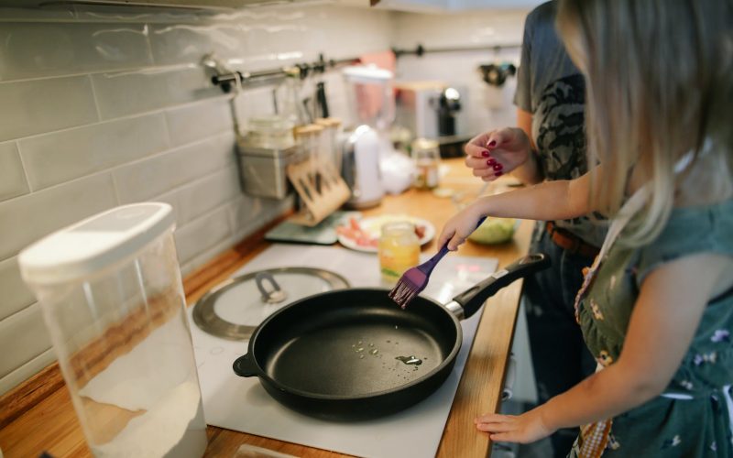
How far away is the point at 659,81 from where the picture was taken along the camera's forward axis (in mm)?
547

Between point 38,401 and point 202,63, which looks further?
point 202,63

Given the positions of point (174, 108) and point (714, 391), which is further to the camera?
point (174, 108)

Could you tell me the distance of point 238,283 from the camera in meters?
1.20

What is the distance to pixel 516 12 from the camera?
2176 millimetres

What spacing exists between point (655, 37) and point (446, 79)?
193 cm

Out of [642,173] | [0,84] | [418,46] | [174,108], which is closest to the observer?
[642,173]

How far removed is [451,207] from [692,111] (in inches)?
43.4

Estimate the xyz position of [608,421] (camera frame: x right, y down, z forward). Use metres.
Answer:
(0.36, 0.28, 0.78)

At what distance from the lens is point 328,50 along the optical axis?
1790 mm

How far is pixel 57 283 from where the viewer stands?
51 cm

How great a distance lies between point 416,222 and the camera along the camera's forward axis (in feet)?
4.85

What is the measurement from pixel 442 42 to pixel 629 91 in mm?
1917

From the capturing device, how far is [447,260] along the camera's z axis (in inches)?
50.0

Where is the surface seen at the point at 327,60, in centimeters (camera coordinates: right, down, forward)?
(-13, -56, 178)

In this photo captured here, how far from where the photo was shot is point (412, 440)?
28.4 inches

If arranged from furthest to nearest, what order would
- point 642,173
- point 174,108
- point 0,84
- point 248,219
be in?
point 248,219, point 174,108, point 0,84, point 642,173

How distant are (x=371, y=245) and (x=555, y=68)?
0.59 metres

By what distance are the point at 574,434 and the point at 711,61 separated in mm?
1273

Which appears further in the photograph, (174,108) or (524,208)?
(174,108)

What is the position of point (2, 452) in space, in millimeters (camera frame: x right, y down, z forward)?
(-510, 312, 744)

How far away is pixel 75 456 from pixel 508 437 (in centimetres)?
59

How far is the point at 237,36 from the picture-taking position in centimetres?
132
